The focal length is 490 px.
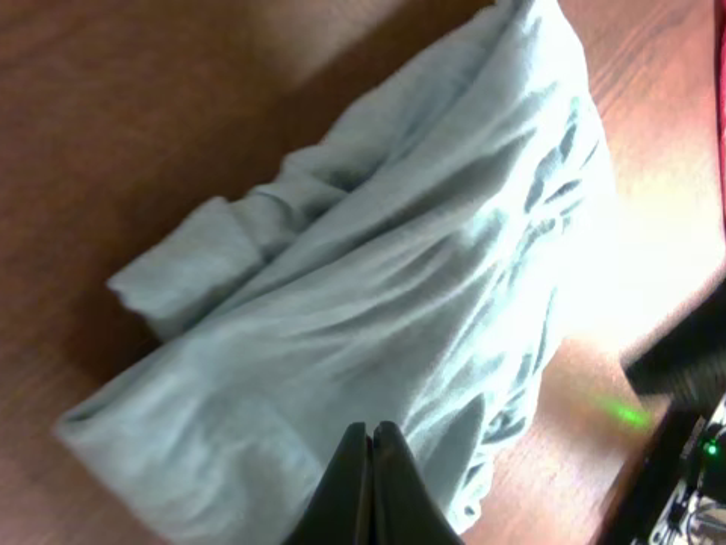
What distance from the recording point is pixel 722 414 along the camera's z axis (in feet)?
1.416

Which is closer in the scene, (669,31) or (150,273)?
(150,273)

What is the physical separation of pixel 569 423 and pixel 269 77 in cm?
29.0

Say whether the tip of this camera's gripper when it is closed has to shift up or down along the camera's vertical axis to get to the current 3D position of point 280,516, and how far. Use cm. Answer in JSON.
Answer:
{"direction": "down", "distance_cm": 4.7}

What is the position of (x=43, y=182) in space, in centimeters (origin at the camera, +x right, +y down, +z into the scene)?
(-8.5, -2.4, 13.2)

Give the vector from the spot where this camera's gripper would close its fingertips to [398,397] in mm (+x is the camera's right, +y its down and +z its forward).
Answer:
(11, 11, 81)

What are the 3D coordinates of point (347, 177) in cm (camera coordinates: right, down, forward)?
(-0.5, -3.3, 17.3)

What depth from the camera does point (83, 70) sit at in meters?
0.133

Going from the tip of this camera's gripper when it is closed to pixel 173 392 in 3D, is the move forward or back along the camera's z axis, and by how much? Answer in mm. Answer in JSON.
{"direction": "forward", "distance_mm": 49}

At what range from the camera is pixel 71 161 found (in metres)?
0.135

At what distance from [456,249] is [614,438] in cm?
28.8

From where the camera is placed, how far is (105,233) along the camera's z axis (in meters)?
0.143

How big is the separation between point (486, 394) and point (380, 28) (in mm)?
153

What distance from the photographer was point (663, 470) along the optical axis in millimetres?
417

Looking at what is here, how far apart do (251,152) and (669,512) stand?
0.454 meters

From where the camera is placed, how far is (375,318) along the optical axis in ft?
0.565

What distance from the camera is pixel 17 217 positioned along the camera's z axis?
0.429ft

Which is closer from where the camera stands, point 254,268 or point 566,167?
point 254,268

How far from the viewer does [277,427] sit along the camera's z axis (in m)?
0.162

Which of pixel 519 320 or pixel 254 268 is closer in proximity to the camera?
pixel 254 268

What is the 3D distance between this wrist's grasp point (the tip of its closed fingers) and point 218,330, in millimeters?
71

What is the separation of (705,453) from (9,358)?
50.7 centimetres

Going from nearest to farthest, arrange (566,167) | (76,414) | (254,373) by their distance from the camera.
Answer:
(76,414), (254,373), (566,167)

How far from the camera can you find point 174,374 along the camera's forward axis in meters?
0.143

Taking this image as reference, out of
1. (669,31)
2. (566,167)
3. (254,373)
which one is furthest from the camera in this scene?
(669,31)

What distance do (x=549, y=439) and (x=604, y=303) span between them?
97mm

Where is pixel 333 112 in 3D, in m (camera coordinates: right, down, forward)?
(-0.010, -0.058, 0.178)
